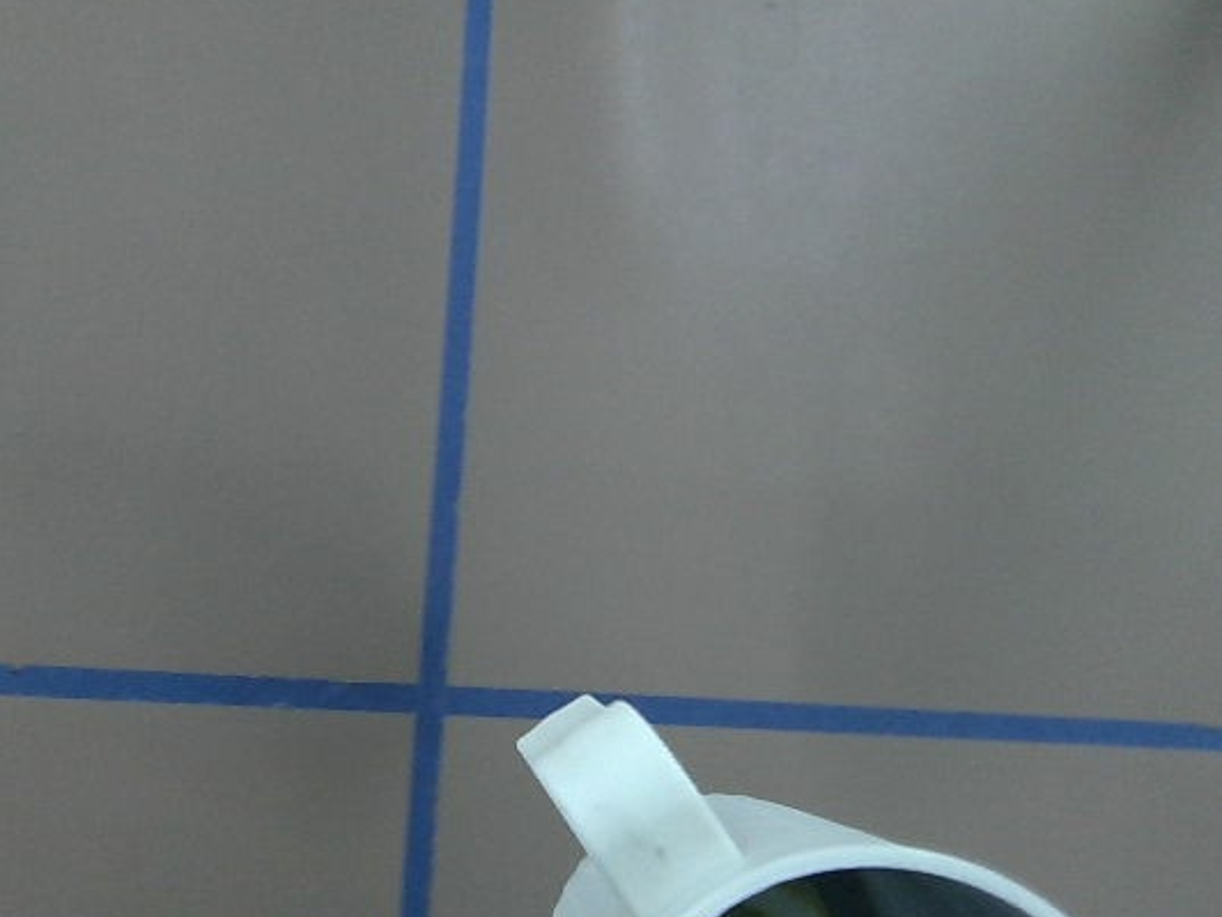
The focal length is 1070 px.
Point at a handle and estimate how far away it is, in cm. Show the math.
Pixel: (616, 782)
Edge pixels: (561, 710), (689, 886)
Span in the image = √((689 − 561)² + (886 − 710)²) = 218 px
Real span ≈ 3.8 cm
Distance = focal length × real span / span in the image = 1070 × 3.8 / 218 = 18.7 cm
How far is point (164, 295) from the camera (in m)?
0.37
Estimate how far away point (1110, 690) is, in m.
0.41
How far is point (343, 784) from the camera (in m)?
0.35
